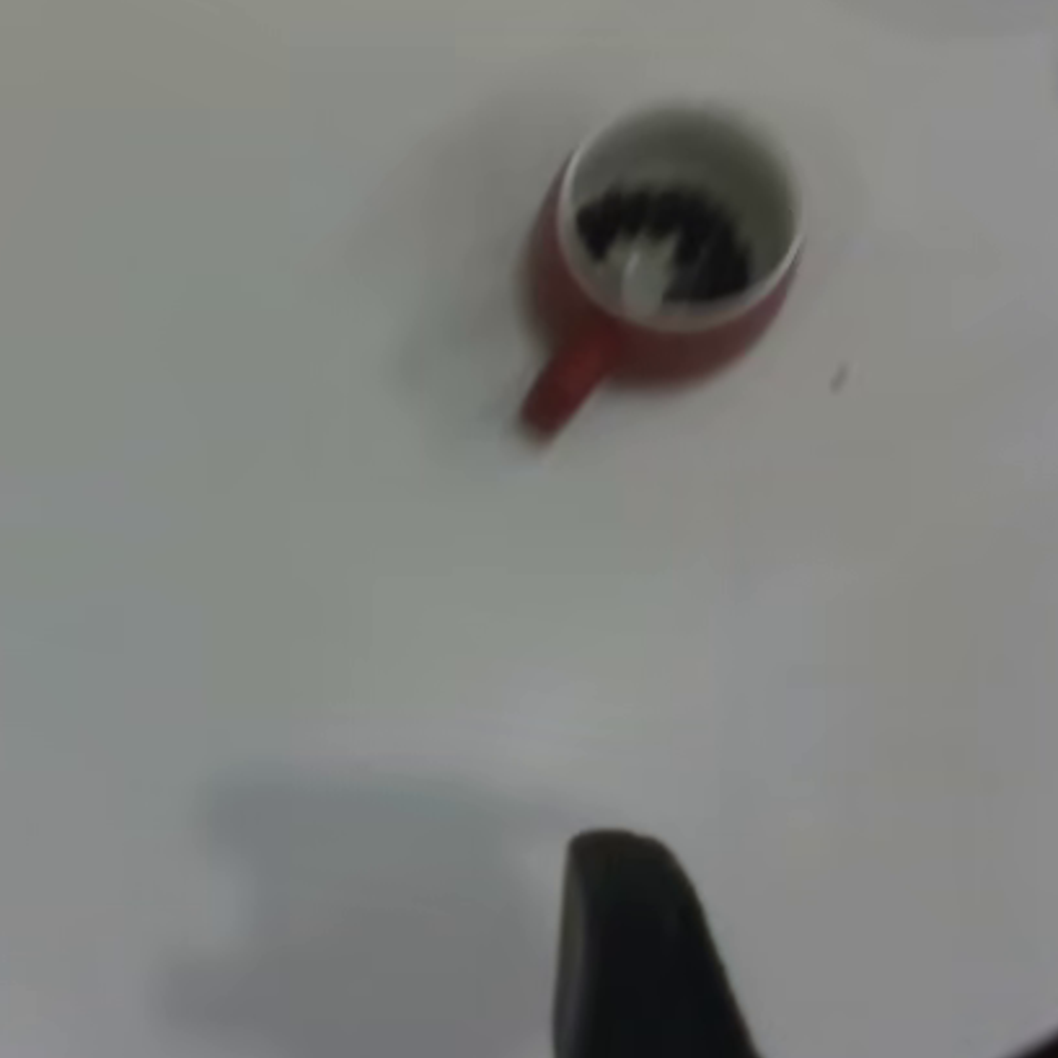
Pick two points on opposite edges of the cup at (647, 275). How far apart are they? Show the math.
True size ≈ 8.2 cm
Edges: (550, 260), (785, 297)
Size in pixels = √((785 − 550)² + (297 − 260)²) = 238 px
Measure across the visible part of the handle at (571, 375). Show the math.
True size ≈ 4.8 cm
Edges: (528, 430), (612, 325)
Size in pixels = √((612 − 528)² + (430 − 325)²) = 134 px
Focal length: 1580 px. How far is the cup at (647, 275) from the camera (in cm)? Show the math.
Depth = focal length × true size ÷ size in pixels = 1580 × 8.2 ÷ 238 = 54.4 cm
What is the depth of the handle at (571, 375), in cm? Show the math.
Depth = focal length × true size ÷ size in pixels = 1580 × 4.8 ÷ 134 = 56.6 cm
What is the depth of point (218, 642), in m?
0.61
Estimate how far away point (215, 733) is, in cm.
60.6
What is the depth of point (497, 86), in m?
0.64
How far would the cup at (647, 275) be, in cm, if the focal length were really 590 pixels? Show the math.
Depth = focal length × true size ÷ size in pixels = 590 × 8.2 ÷ 238 = 20.3 cm
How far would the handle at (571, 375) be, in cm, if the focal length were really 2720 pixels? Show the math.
Depth = focal length × true size ÷ size in pixels = 2720 × 4.8 ÷ 134 = 97.4 cm
